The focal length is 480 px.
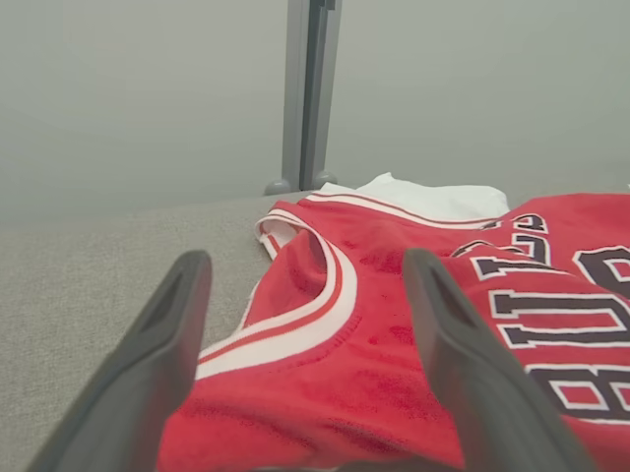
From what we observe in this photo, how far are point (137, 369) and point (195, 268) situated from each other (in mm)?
25

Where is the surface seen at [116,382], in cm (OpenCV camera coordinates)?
(-2.8, 2.1, 7.0)

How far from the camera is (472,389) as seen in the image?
2.92 inches

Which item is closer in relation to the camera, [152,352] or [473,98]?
[152,352]

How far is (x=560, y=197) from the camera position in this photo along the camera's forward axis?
317mm

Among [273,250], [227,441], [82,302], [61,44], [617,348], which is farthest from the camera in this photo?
[61,44]

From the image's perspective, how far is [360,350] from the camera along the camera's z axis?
0.19 meters

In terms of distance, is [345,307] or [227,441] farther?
[345,307]

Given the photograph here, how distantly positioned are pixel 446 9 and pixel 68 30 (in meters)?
0.47

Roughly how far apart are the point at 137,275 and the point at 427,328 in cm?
22.0

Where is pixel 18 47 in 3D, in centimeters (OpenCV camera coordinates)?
(-30.2, -19.1, 46.7)

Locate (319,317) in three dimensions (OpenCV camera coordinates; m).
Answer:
(0.002, 0.033, 0.202)

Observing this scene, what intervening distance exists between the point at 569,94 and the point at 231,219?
691mm

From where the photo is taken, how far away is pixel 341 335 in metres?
0.19

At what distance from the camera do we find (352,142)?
699mm

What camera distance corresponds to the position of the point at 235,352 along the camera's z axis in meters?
0.18

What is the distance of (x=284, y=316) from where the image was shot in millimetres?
202

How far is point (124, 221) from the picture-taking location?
331 mm

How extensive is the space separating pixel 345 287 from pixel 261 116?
0.45m

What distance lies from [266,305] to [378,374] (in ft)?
0.21

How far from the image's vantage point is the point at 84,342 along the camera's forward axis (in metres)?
0.23

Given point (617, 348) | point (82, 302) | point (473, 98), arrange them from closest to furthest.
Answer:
point (617, 348) → point (82, 302) → point (473, 98)

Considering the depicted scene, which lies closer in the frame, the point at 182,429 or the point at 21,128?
the point at 182,429
